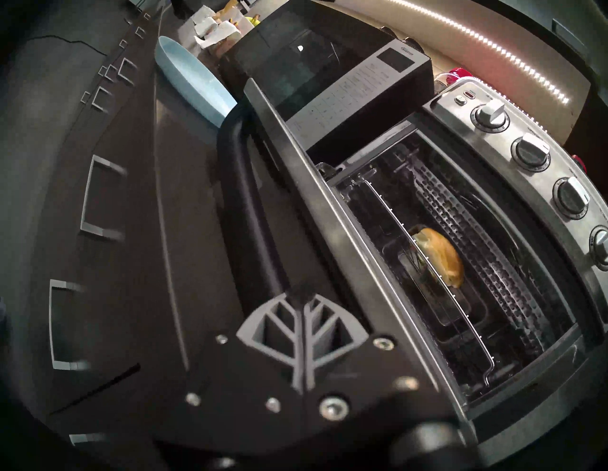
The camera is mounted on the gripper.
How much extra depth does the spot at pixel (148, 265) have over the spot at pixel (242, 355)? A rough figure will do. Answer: 5 cm
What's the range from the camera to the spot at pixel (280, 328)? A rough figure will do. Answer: 8 cm
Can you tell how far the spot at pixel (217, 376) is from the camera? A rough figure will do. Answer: 6 cm
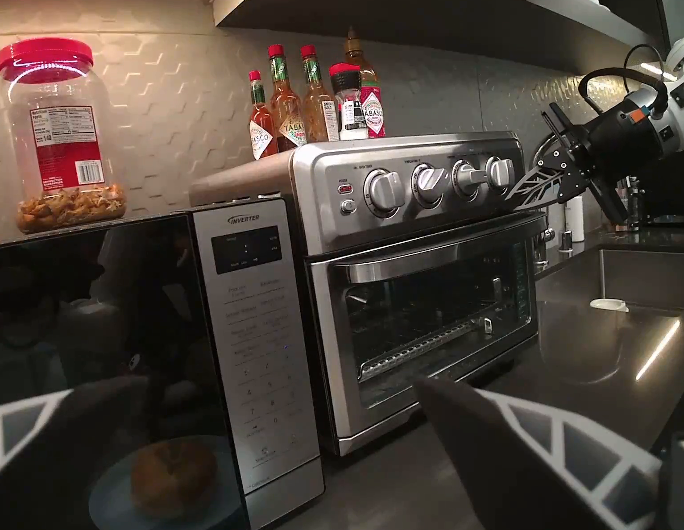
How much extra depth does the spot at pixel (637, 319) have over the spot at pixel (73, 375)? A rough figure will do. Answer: 54 cm
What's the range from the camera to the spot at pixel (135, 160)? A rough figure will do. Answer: 64 cm
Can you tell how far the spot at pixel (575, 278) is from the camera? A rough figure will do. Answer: 138 cm
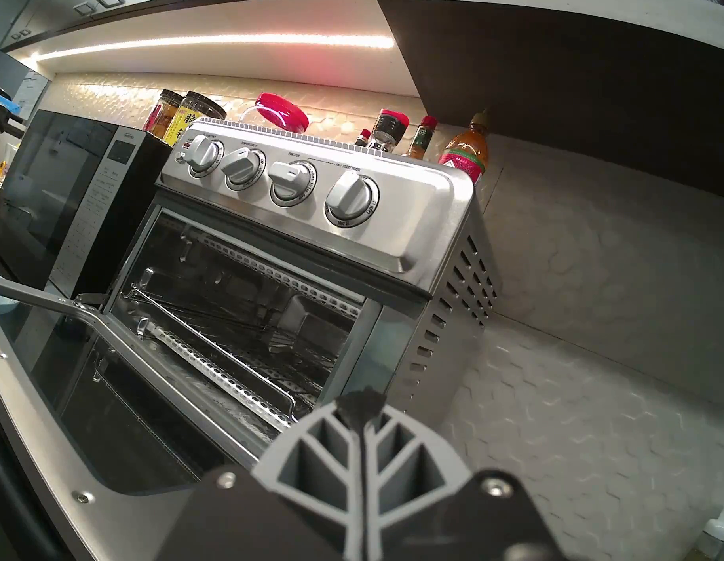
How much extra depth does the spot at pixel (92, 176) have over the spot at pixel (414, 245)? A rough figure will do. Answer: 22 cm
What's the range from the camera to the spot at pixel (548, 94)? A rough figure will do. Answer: 54 cm
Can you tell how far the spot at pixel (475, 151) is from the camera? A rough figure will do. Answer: 53 cm
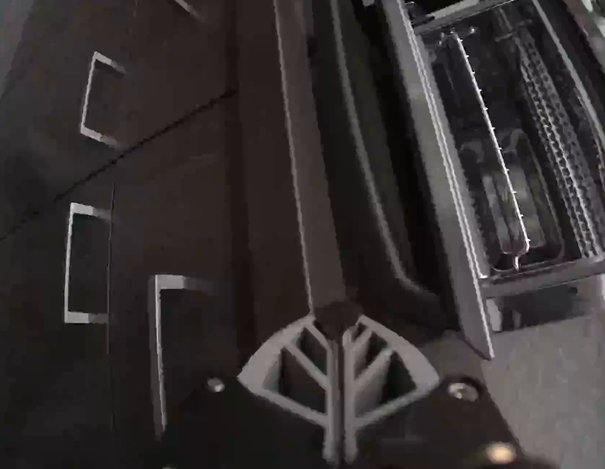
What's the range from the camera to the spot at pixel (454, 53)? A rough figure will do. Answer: 41 cm
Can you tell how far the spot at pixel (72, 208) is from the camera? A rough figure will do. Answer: 32 cm
